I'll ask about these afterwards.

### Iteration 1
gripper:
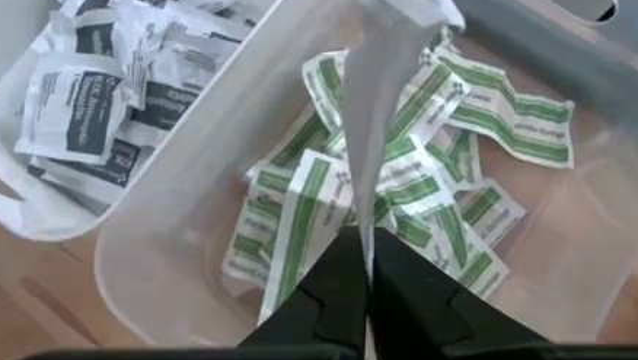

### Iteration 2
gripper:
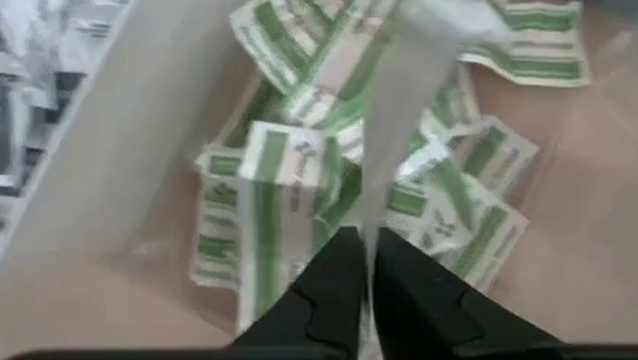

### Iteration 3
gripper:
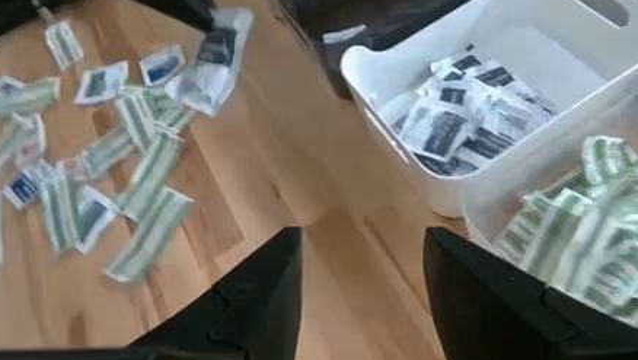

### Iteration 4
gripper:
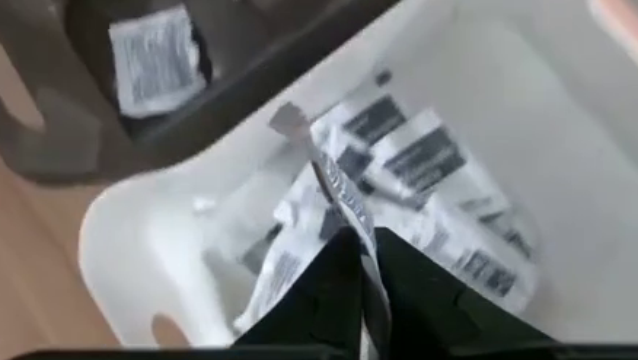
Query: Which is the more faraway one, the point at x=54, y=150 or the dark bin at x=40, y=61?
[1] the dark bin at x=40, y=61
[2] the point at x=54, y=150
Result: [1]
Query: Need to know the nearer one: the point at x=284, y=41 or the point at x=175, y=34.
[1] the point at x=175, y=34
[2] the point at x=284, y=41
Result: [2]
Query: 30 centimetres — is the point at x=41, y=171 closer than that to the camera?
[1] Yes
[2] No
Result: [1]
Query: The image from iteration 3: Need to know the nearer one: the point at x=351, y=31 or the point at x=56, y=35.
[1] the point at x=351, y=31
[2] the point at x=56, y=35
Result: [1]
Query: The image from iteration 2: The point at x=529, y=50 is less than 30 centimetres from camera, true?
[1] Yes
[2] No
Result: [1]
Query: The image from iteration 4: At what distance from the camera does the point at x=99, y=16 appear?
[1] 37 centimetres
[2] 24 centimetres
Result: [2]
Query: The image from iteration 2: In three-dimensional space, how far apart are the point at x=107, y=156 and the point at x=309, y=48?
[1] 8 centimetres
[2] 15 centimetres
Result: [1]
